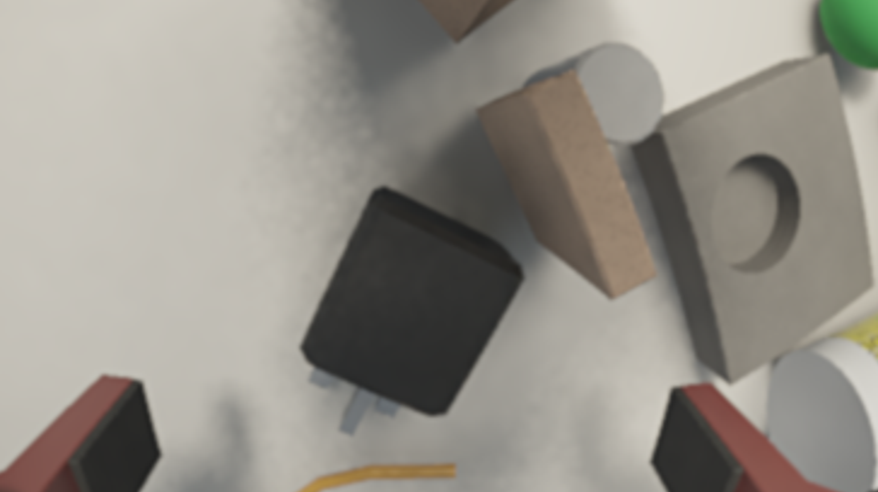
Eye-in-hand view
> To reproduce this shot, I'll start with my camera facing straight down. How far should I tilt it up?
13°
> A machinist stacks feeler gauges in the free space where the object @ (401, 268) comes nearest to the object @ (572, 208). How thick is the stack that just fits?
0.4 inches
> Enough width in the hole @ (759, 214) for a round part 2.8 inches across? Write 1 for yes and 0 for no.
0
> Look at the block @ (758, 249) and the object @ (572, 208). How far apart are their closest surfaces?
1.1 inches
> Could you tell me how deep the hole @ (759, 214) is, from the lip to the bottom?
0.5 inches
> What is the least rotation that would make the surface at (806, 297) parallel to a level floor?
0°
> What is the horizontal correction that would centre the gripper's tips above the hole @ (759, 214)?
4.3 inches
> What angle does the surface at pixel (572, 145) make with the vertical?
90°
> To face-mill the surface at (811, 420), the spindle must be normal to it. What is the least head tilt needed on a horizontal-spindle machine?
0°
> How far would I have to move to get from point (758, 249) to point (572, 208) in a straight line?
3.9 inches
